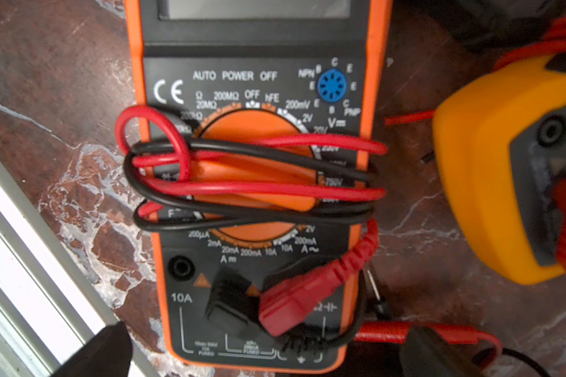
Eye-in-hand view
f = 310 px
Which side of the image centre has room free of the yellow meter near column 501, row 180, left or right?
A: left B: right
A
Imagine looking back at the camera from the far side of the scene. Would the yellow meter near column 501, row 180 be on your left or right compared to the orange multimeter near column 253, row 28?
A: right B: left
B
